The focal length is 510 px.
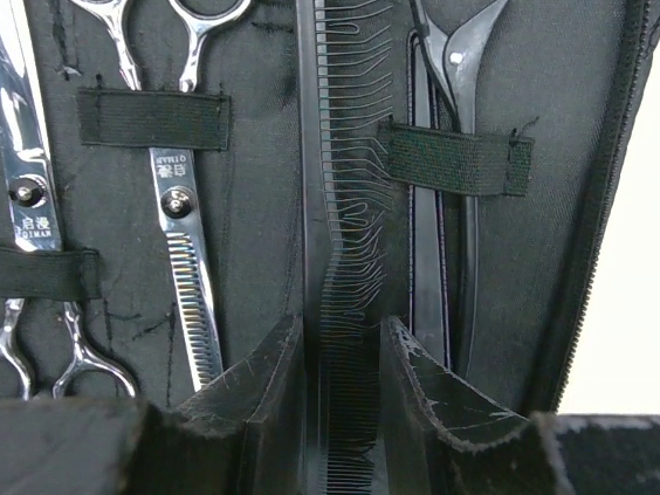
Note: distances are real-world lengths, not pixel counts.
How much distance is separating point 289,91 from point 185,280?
64mm

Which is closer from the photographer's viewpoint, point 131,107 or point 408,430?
point 408,430

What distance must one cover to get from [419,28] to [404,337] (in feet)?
0.269

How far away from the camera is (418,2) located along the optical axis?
0.134 m

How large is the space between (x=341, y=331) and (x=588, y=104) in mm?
99

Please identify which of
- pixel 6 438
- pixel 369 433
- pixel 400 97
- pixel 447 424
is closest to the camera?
pixel 6 438

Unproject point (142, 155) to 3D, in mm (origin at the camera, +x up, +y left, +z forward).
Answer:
(27, 54, 148)

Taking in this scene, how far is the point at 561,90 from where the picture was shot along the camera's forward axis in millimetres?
144

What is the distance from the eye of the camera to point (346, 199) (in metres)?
0.143

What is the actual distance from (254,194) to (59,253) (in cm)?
5.9

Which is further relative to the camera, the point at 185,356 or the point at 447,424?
the point at 185,356

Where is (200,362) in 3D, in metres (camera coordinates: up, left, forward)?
(-0.036, 0.041, 0.163)

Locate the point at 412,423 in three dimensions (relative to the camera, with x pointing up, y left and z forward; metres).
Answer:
(-0.026, -0.012, 0.074)

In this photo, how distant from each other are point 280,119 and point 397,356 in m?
0.076

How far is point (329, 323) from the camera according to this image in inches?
6.00

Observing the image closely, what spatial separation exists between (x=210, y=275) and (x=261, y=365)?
6.2 cm

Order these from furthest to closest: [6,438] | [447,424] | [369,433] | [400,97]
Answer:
[369,433], [400,97], [447,424], [6,438]

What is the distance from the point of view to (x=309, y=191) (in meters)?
0.142

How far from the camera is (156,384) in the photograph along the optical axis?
168 millimetres

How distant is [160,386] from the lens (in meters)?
0.168

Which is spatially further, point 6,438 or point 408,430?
point 408,430

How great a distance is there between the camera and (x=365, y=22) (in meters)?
0.134

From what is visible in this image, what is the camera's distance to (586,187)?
0.150m
